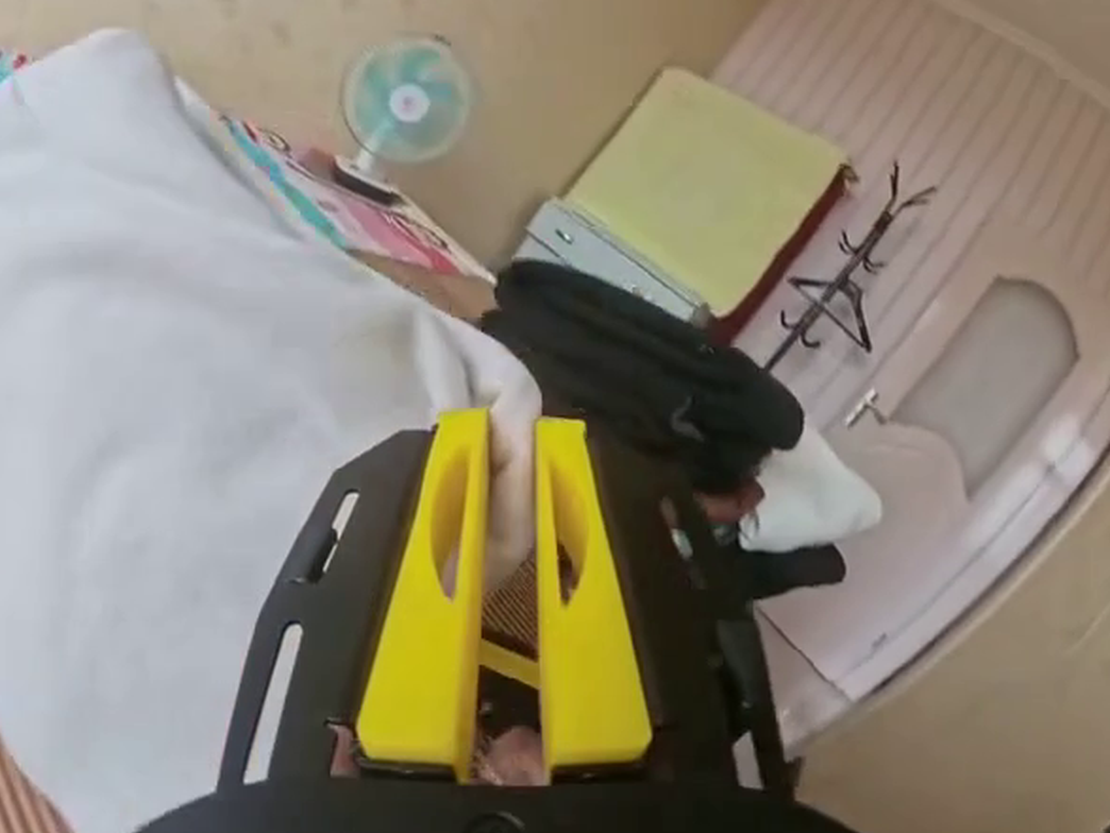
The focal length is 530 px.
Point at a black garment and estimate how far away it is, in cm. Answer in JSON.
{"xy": [608, 361], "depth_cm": 57.1}
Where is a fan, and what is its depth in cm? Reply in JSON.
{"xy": [401, 102], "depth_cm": 136.2}
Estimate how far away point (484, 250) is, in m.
2.465
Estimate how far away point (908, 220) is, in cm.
207.0
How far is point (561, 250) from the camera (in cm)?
242.7
